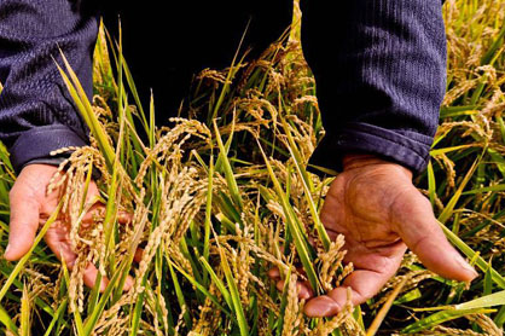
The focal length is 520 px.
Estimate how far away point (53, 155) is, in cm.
59.1
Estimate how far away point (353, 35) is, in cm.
59.5
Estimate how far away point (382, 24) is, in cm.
57.7
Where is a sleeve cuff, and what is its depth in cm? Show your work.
Position in the image: (373, 144)
Opposite edges: (318, 146), (429, 146)
Span in pixels = 429 - 318 = 111 px
Physical span ≈ 12.0 cm
Distance = focal length · physical span / span in pixels = 520 · 12.0 / 111 = 56.2 cm
